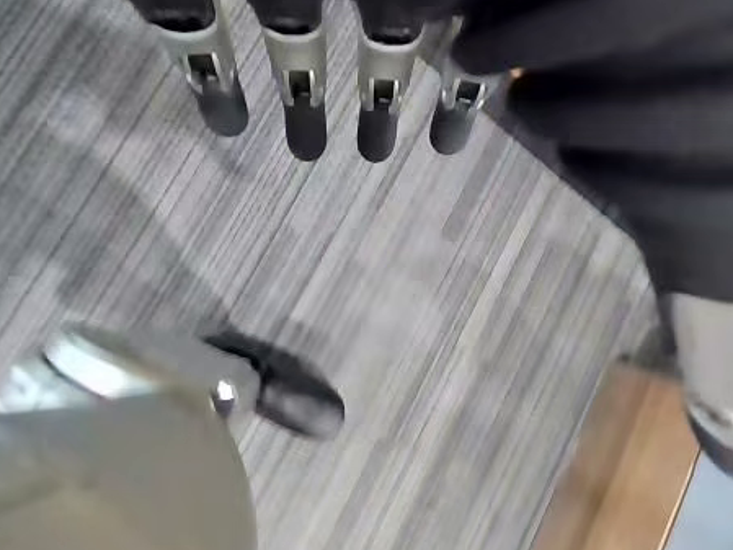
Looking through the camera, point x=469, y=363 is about 700 mm away.
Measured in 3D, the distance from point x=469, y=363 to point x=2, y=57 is 634 mm.
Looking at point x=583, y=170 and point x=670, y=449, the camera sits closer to point x=583, y=170.
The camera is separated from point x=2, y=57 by 507 mm.
